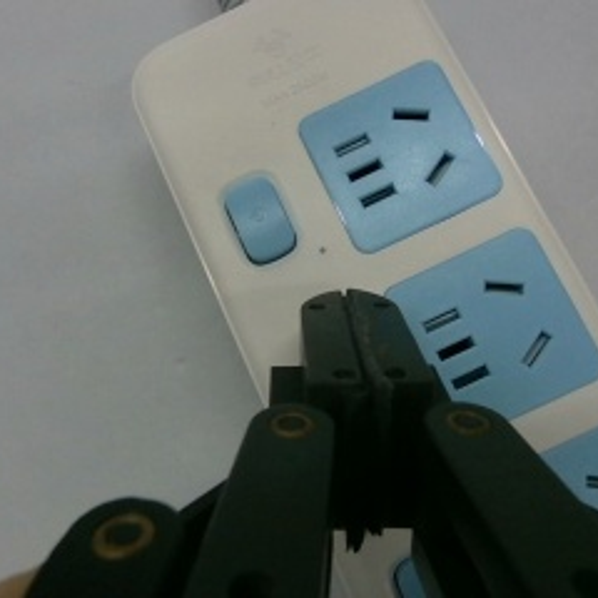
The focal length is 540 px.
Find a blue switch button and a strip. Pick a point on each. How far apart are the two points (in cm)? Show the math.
Blue switch button: pixel (257, 223), depth ≈ 11.6 cm
Strip: pixel (360, 225), depth ≈ 11.5 cm
Difference across the image ≈ 2.2 cm
Depth difference = 11.6 - 11.5 = 0.1 cm
Distance = sqrt(difference across the image^2 + depth difference^2) = sqrt(2.2^2 + 0.1^2) = 2.2 cm
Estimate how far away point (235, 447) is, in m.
0.14
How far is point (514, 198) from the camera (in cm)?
11.3
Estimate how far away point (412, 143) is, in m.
0.12
